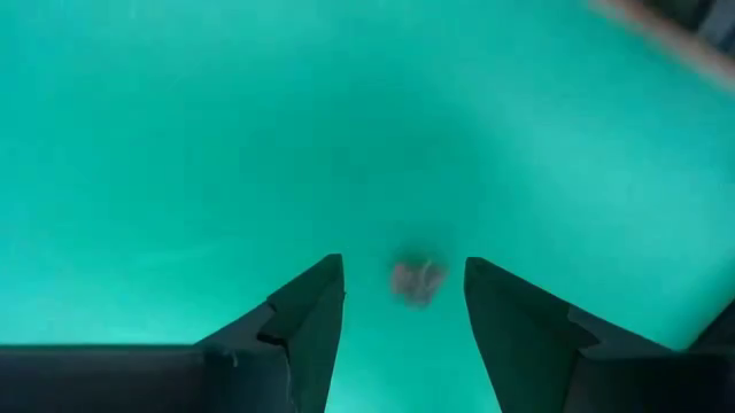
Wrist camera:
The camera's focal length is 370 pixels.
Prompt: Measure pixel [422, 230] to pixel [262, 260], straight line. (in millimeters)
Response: It's about 76 mm.

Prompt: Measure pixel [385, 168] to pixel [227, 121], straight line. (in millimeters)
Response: It's about 69 mm.

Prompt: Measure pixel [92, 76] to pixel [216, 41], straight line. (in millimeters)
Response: It's about 55 mm.

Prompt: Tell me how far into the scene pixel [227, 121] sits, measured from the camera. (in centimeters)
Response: It's roughly 15.5 cm from the lens.

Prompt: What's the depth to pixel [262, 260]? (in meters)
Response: I'd say 0.174 m.

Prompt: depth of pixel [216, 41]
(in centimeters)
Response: It's roughly 14.5 cm from the lens.

